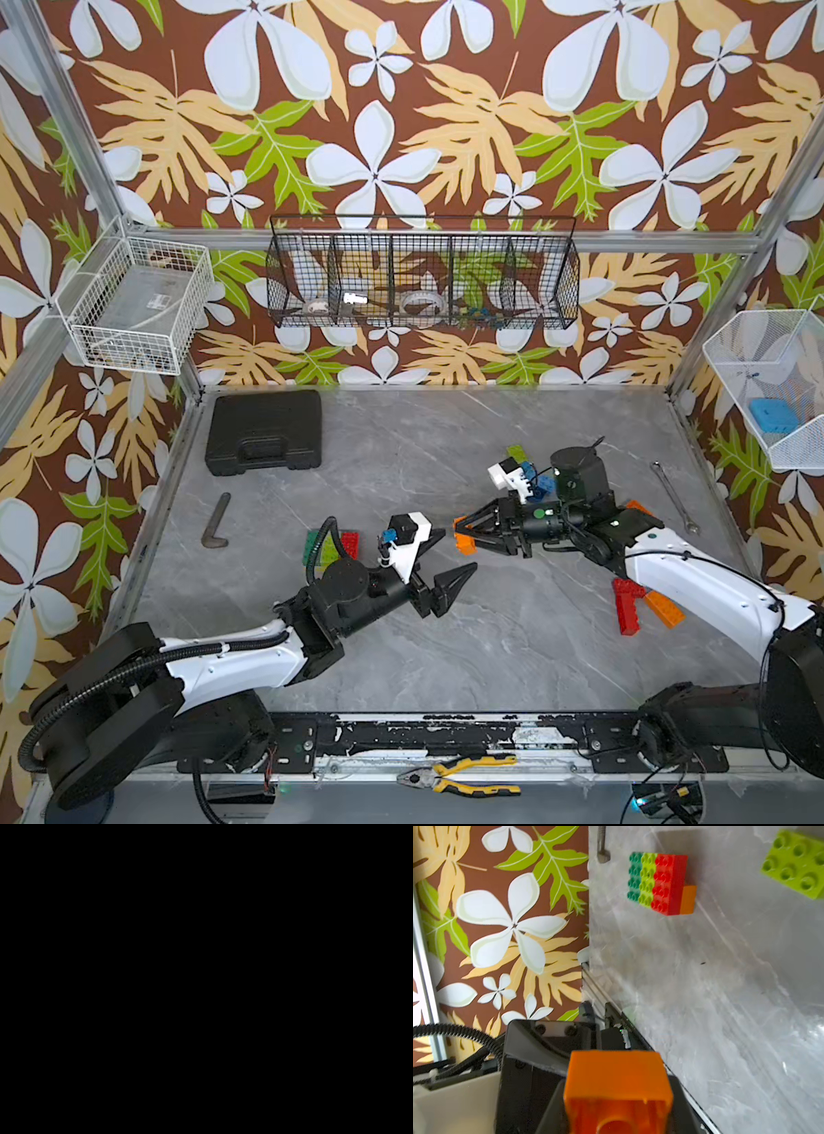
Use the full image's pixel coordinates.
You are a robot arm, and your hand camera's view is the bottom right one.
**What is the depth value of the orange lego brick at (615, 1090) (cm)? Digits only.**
8.2

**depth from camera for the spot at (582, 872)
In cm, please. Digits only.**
66.4

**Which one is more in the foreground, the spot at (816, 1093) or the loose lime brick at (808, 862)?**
loose lime brick at (808, 862)

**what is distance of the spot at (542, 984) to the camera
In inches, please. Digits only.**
28.9

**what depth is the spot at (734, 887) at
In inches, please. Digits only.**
10.0

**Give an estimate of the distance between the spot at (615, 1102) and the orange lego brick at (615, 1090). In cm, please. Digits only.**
0.4

